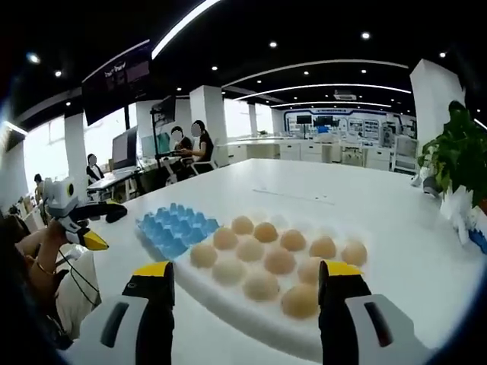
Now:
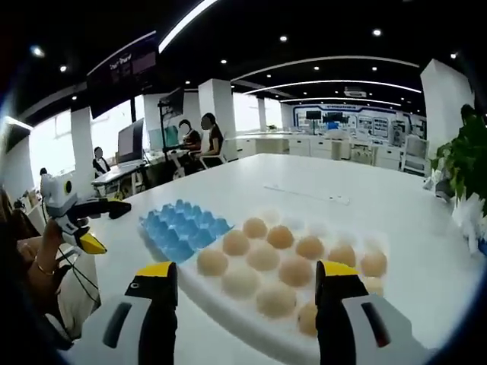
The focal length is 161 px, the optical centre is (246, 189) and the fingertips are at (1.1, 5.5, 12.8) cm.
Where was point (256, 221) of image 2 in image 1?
[243, 219]
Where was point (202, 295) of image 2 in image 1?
[194, 284]
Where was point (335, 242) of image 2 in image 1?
[317, 236]
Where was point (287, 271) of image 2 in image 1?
[272, 261]
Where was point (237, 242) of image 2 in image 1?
[226, 238]
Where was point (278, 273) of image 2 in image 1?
[263, 263]
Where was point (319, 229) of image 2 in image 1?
[302, 225]
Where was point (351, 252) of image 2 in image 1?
[331, 244]
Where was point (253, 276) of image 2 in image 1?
[240, 266]
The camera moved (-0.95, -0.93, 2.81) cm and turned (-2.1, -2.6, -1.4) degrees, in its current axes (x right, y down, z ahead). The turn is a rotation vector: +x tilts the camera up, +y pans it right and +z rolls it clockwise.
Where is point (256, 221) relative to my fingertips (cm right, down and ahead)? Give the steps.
In image 1: (243, 219)
Lens distortion: small
With the camera's turn undone = (243, 219) rotated by (2.1, 2.6, 1.4) degrees = (250, 213)
Disparity in y = 213 - 221 = -8 px, too small to triangulate
Estimated depth: about 27.5 cm
Right of the camera: about 1.8 cm
Down from the camera: about 5.6 cm
Offset = (right, down, depth) - fingertips = (1.8, 5.6, 27.5) - (1.1, 5.5, 12.8) = (0.7, 0.1, 14.7) cm
Between the fingers? no
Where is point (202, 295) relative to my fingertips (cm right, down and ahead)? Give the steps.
In image 1: (194, 284)
Lens distortion: too large to triangulate
Estimated depth: about 16.9 cm
Right of the camera: about -5.6 cm
Down from the camera: about 13.7 cm
Offset = (right, down, depth) - fingertips = (-5.6, 13.7, 16.9) - (1.1, 5.5, 12.8) = (-6.7, 8.2, 4.1) cm
Between the fingers? no
